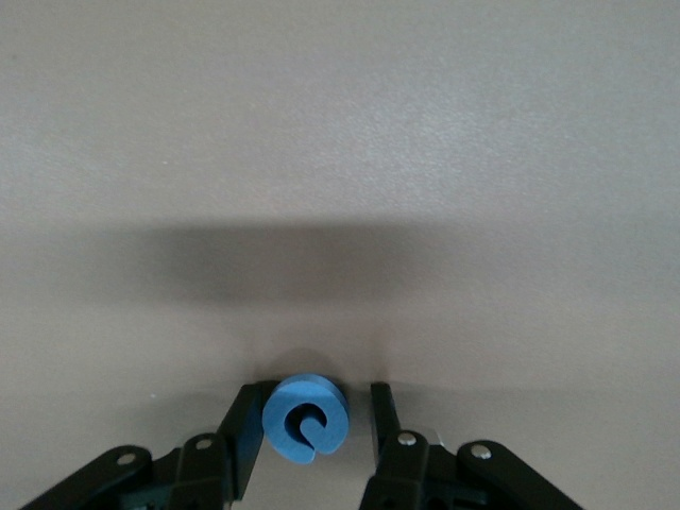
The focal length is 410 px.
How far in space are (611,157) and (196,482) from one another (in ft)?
0.518

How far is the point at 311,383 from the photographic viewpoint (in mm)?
146

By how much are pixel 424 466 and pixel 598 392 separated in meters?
0.087

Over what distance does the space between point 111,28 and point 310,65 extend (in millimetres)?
70

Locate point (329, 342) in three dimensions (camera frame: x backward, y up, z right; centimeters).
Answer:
(-15.1, -3.1, -0.5)

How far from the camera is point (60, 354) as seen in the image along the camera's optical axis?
0.155 m

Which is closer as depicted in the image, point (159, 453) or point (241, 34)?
point (241, 34)

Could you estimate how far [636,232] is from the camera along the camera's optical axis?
0.141m

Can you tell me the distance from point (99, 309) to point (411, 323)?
0.116 metres

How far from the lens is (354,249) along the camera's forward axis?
146 mm

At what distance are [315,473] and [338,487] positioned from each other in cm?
1.1

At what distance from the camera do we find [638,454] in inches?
5.98

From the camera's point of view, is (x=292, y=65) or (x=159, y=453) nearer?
(x=292, y=65)

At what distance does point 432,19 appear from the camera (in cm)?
13.5

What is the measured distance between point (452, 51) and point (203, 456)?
0.145 metres

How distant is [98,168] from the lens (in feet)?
0.477

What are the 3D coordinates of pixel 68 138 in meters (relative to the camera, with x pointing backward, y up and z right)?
(-0.145, 0.042, -0.097)

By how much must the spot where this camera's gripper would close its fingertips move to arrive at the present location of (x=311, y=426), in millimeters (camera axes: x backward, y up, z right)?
(16, -2, 0)

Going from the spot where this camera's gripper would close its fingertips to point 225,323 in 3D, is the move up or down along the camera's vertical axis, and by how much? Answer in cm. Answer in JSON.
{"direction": "up", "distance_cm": 3.5}

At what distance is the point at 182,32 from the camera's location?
0.455 ft

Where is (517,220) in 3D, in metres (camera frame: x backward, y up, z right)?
(-0.143, 0.013, 0.061)

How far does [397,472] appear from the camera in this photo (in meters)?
0.099

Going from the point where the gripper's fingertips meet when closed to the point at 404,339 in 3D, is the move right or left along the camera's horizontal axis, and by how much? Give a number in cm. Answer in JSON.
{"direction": "right", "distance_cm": 3.3}

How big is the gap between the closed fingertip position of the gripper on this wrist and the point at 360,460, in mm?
26
